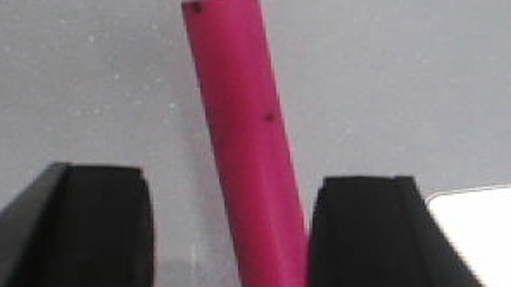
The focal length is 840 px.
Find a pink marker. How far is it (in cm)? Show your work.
Pixel: (221, 11)
Opposite edges: (228, 213), (299, 198)
Size in pixels = √((299 - 228)² + (213 - 198)²) = 73 px
Physical size ≈ 1.5 cm
Depth = focal length × physical size / size in pixels = 840 × 1.5 / 73 = 17.3 cm
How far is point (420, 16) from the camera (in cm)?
18.4
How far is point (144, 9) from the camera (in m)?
0.178
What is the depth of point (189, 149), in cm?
18.0
